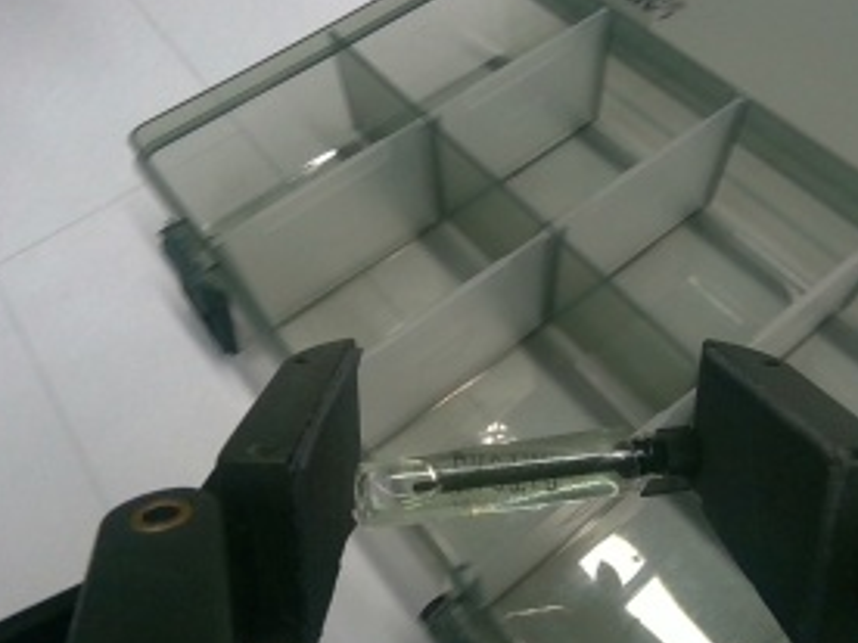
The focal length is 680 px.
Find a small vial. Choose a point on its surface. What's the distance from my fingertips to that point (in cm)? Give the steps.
Where the fingertips would meet: pixel (518, 399), depth: about 11.2 cm
Small vial: pixel (536, 473), depth: about 8.7 cm
Ahead = object depth - fingertip depth = 8.7 - 11.2 = -2.5 cm
Right of the fingertips: about 0.0 cm
Down from the fingertips: about 0.8 cm
Distance = sqrt(ahead^2 + right^2 + down^2) = sqrt((-2.5)^2 + 0.0^2 + 0.8^2) = 2.6 cm
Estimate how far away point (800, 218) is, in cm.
19.8
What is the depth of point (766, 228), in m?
0.20
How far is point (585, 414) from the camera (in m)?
0.17
